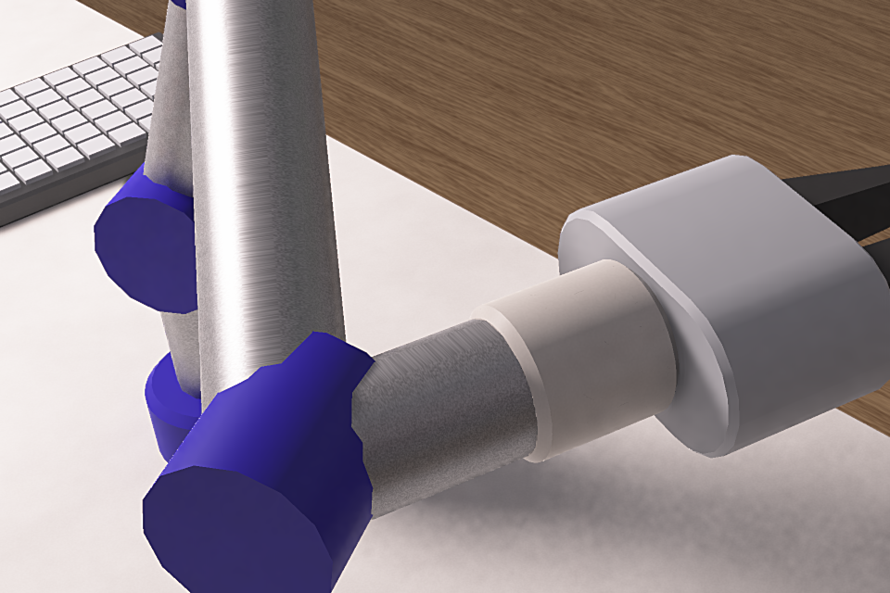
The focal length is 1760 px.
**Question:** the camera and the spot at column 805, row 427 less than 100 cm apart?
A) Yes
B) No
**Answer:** A

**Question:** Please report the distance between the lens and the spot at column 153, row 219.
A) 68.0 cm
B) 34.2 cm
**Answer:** A

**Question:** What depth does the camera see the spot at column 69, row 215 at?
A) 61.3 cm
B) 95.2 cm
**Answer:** B

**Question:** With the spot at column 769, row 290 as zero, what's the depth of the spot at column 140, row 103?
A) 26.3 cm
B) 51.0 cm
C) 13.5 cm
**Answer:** B

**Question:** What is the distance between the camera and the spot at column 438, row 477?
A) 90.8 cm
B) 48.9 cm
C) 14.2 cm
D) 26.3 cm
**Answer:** B

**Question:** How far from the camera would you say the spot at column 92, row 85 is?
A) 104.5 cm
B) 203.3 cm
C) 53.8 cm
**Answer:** A

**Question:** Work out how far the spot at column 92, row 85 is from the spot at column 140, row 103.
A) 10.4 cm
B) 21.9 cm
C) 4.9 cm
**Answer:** C

